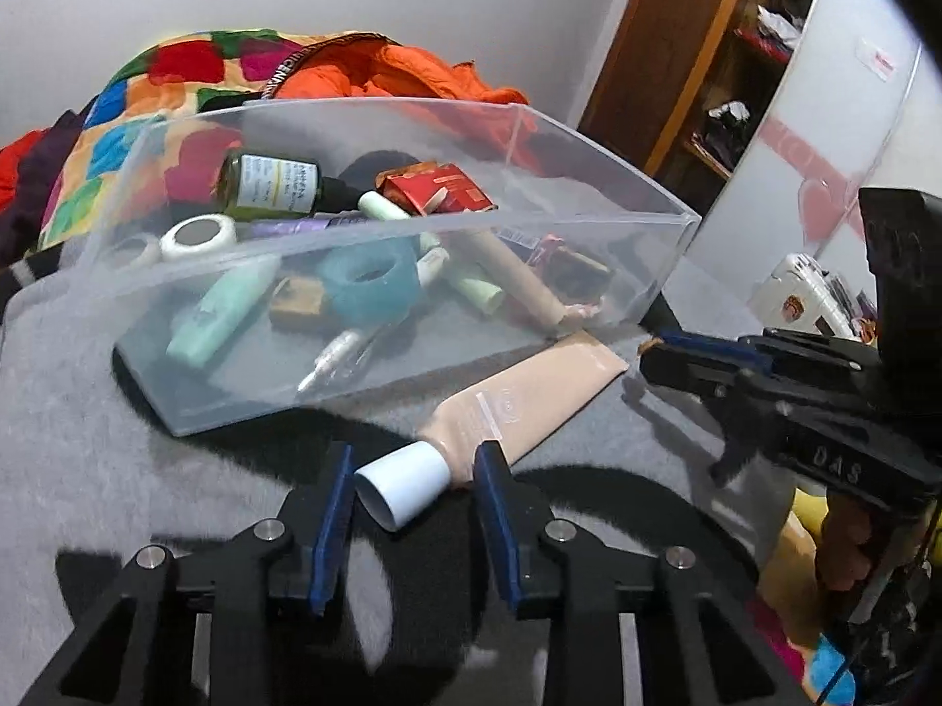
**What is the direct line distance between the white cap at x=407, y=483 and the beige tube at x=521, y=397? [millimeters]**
Roughly 60 millimeters.

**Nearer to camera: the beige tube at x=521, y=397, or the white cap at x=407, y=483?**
The white cap, by the look of it.

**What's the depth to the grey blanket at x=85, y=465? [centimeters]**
11.0 centimeters or so.

